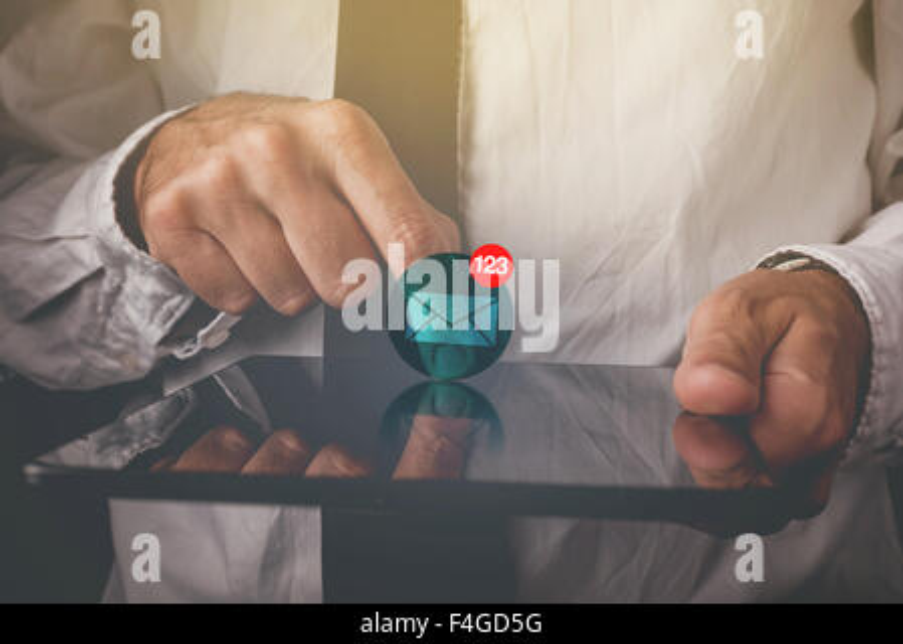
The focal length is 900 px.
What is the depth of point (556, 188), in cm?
37.3
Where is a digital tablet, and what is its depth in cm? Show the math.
Location: (399, 443)
Opposite edges: (31, 419), (797, 504)
Apparent size = sqrt((797 - 31)**2 + (504 - 419)**2) = 771 px
Actual size ~ 24.0 cm
Distance from the camera = focal length * actual size / apparent size = 900 * 24.0 / 771 = 28.0 cm
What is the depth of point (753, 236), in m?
0.372
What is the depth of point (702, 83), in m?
0.367
